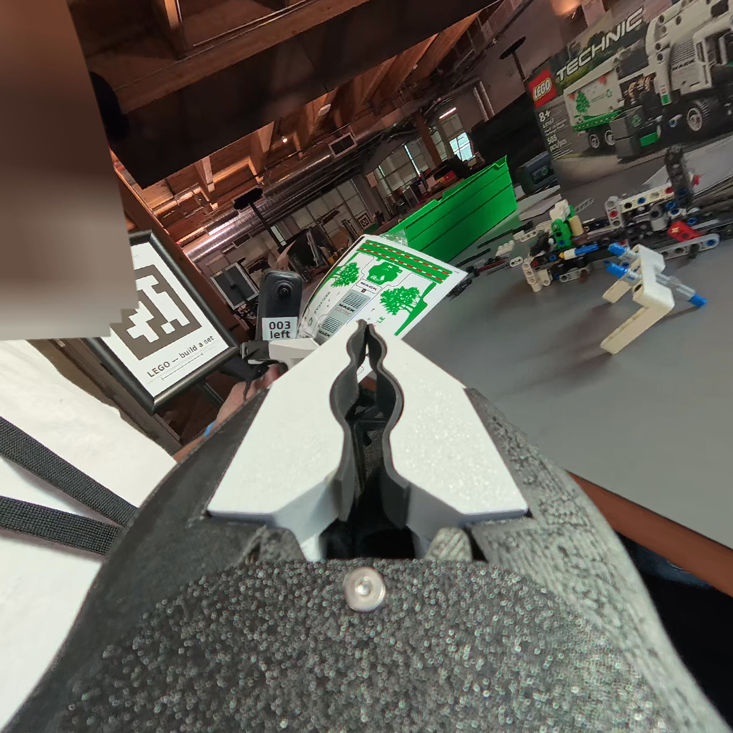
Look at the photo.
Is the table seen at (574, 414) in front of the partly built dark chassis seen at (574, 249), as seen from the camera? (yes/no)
yes
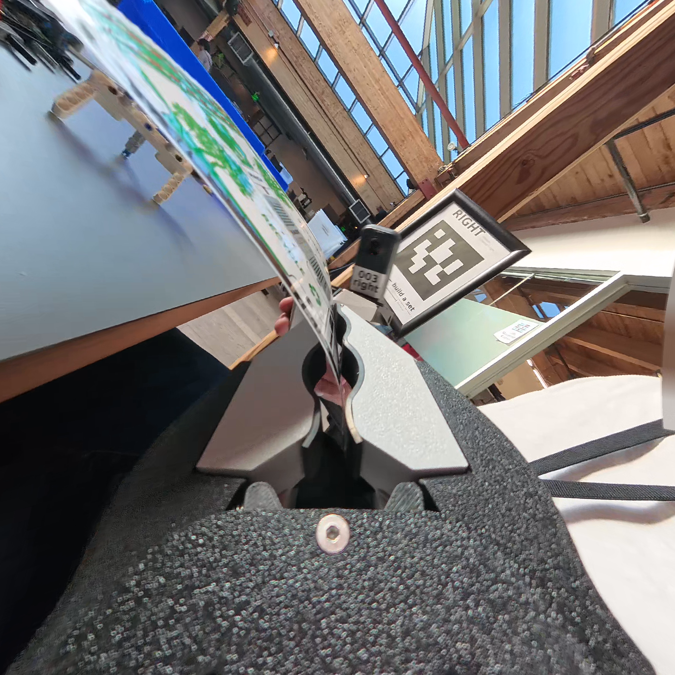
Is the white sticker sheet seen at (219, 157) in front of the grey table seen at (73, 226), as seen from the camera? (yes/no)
yes
